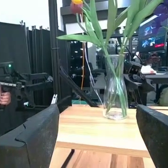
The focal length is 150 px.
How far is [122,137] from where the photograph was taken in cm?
25.3

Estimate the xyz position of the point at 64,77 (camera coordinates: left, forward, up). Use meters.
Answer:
(0.100, 0.793, 0.033)

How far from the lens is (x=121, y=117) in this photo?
0.334 metres

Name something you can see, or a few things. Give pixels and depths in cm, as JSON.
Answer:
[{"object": "shelf", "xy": [96, 139], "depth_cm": 25.1}]

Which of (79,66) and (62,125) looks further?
(79,66)

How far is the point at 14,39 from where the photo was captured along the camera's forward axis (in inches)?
95.75

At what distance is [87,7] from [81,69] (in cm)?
357.5

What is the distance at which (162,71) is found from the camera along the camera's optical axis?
145.7 centimetres

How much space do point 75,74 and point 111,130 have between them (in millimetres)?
3645

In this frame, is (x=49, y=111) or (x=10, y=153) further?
(x=49, y=111)

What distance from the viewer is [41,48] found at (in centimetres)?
274.5

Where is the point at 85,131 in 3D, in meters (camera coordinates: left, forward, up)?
(-0.003, 0.284, -0.089)

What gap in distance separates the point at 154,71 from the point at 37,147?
1.367 meters

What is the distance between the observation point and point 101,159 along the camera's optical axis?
0.429 meters

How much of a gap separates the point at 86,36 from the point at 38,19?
2.860 m

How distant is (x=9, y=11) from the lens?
97.64 inches

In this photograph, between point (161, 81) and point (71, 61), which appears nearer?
point (161, 81)

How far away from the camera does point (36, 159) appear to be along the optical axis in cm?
6.8
